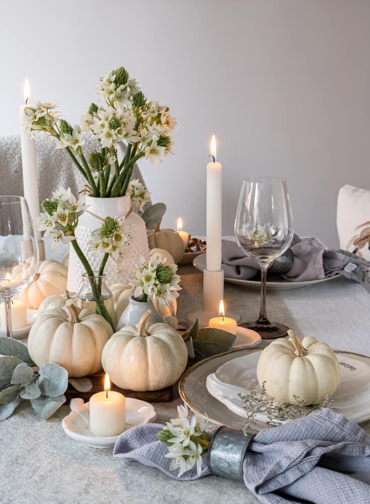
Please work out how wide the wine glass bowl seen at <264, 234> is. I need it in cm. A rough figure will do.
8 centimeters, roughly.
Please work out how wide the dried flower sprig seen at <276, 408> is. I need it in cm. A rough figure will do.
5 centimeters, roughly.
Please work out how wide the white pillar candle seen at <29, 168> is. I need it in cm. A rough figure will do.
2 centimeters, roughly.
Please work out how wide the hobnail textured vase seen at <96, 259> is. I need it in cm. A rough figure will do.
11 centimeters, roughly.
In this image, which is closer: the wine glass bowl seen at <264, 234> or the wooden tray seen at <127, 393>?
The wooden tray, it seems.
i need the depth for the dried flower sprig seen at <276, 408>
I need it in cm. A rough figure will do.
The depth is 101 centimeters.
